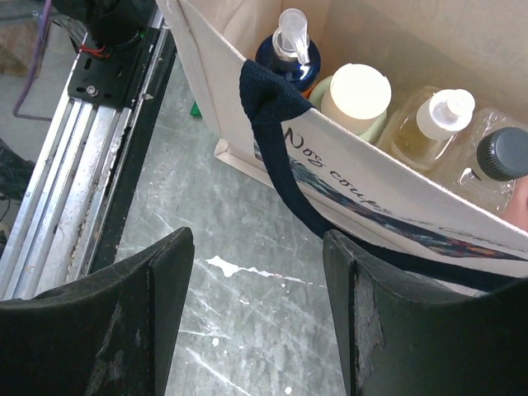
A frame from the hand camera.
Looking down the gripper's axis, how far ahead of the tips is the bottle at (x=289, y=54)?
15.3 centimetres
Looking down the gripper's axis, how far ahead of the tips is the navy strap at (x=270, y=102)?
4.5 centimetres
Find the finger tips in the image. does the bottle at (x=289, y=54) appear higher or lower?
higher
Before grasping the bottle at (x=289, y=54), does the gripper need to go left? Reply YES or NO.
NO
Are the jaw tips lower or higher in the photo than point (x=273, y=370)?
higher
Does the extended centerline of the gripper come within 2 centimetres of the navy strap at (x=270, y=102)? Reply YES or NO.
NO
